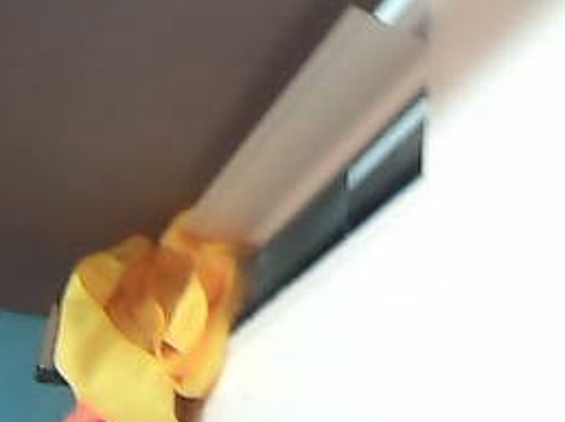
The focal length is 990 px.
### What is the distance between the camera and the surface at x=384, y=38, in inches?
23.2

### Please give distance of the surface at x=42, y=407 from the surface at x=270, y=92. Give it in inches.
104.0

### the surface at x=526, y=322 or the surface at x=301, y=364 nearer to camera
surface at x=526, y=322

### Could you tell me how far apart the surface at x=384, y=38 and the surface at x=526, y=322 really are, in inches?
9.1

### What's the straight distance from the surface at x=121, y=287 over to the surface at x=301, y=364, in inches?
11.5

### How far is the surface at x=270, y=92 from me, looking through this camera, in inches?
28.7

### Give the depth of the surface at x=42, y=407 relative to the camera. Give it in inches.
125.2

